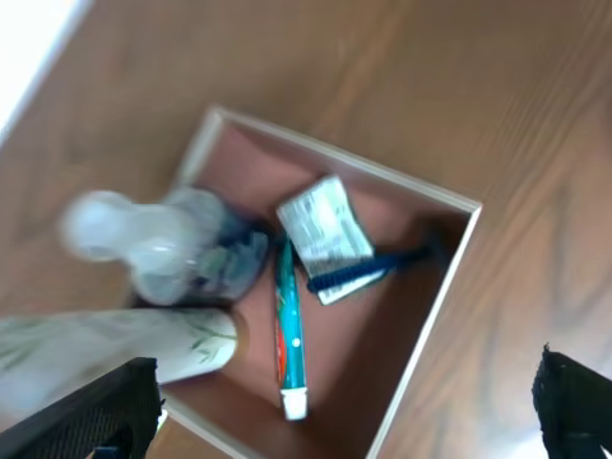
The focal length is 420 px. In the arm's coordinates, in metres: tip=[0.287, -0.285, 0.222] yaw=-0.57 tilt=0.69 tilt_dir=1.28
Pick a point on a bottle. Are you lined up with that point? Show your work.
Bottle: pixel (191, 247)
Spot straight below the gripper: (401, 334)
Error right in the image ≈ -0.115 m
Error up in the image ≈ 0.052 m
Image right, in the arm's axes = (cos(yaw), sin(yaw)) = (cos(-0.57), sin(-0.57)) = (0.842, -0.540)
Image up, in the arm's axes = (-sin(yaw), cos(yaw)) = (0.540, 0.842)
Move = error right × image right + error up × image up = -0.115 × (0.842, -0.540) + 0.052 × (0.540, 0.842) = (-0.069, 0.106) m
Goal = tip + move = (0.287, -0.285) + (-0.069, 0.106) = (0.218, -0.179) m
Distance to move = √((-0.069)² + 0.106²) = 0.126 m
Lined up (within 0.02 m)? 0.126 ≥ 0.02, so no
